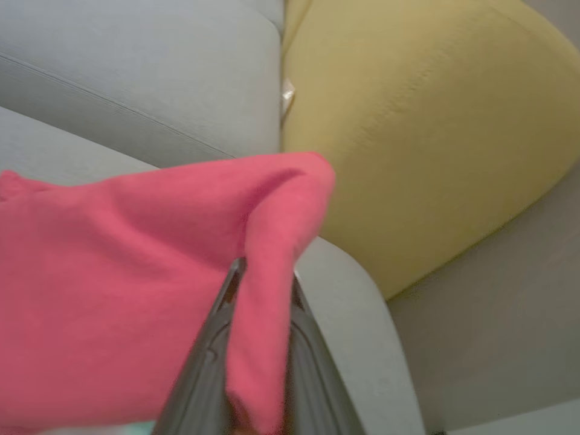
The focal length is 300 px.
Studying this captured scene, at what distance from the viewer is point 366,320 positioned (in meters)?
0.33

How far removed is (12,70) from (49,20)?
123 mm

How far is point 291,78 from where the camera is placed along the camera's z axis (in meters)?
0.90

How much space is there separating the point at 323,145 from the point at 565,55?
294mm

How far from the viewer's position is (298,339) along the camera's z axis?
0.07m

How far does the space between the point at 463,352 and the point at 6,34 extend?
2.741ft

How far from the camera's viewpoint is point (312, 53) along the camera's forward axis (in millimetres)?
799

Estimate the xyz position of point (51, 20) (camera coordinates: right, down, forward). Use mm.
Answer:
(-369, -308, 433)

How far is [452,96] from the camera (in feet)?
1.21

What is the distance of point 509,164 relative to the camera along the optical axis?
41.5 centimetres

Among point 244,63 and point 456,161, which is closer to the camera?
point 456,161

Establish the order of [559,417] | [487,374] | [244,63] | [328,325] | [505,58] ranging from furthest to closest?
[244,63]
[487,374]
[559,417]
[505,58]
[328,325]

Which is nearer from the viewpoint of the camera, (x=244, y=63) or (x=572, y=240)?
(x=572, y=240)

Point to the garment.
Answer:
(81, 290)

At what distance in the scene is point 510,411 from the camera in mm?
431

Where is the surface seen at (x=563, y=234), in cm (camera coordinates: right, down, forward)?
(37.1, 2.3, 43.2)

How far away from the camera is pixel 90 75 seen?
1.361 feet

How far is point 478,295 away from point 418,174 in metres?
0.24
